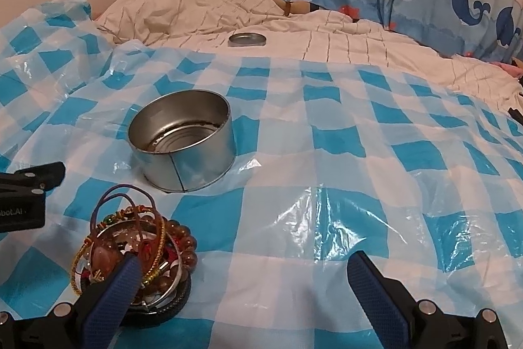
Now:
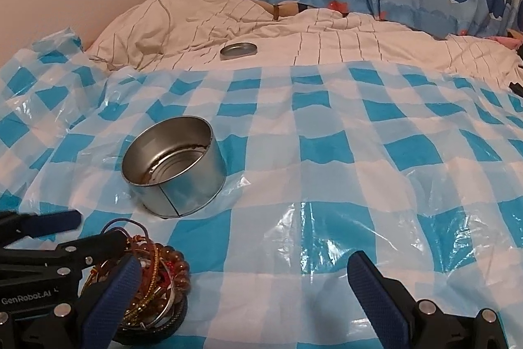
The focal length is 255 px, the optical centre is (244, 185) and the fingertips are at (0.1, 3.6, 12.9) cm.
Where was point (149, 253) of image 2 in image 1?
[154, 225]
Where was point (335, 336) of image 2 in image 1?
[349, 324]
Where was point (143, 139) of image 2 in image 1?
[153, 108]
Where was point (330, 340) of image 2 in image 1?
[344, 328]
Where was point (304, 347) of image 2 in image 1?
[319, 334]
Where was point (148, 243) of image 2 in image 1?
[154, 215]
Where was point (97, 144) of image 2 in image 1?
[100, 110]
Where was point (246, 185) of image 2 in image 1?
[256, 167]
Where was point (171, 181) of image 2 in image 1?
[181, 152]
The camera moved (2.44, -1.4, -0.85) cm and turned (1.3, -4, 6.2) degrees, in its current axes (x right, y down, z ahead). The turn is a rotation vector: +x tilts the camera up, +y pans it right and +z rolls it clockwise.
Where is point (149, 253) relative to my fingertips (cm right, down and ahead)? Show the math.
Match in image 1: (154, 225)
Lens distortion: too large to triangulate
Estimated depth ~ 17.6 cm
Right of the camera ~ -7.1 cm
Down from the camera ~ 5.1 cm
Offset = (right, down, depth) - fingertips = (-7.1, 5.1, 17.6) - (0.1, 3.6, 12.9) = (-7.2, 1.5, 4.7) cm
Between the fingers? no
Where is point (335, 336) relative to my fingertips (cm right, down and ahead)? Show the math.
Match in image 1: (349, 324)
Lens distortion: too large to triangulate
Estimated depth ~ 12.6 cm
Right of the camera ~ 5.4 cm
Down from the camera ~ 9.1 cm
Offset = (right, down, depth) - fingertips = (5.4, 9.1, 12.6) - (0.1, 3.6, 12.9) = (5.3, 5.5, -0.3) cm
Between the fingers? no
